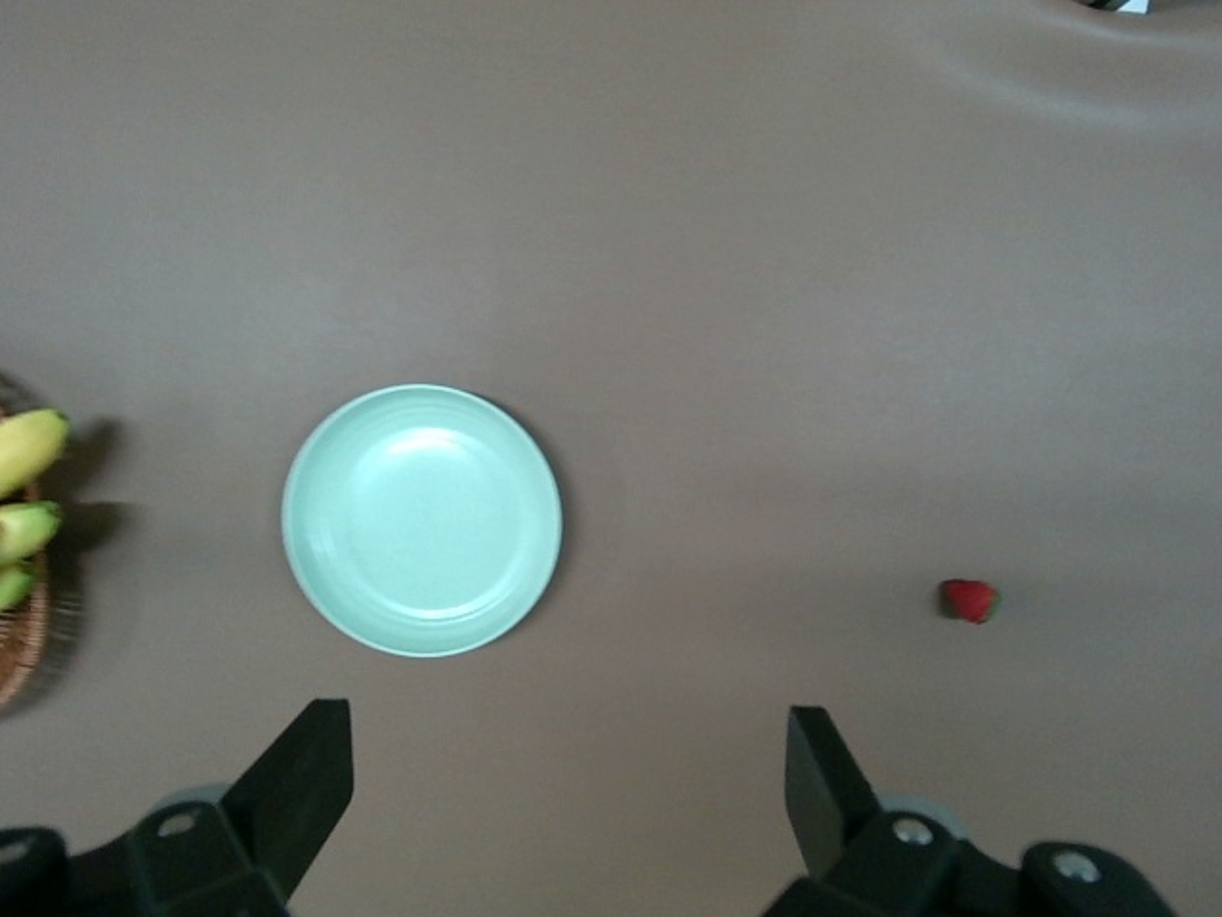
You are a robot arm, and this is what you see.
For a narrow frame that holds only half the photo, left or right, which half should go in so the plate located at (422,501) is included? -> Left.
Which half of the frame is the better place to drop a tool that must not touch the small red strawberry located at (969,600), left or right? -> Left.
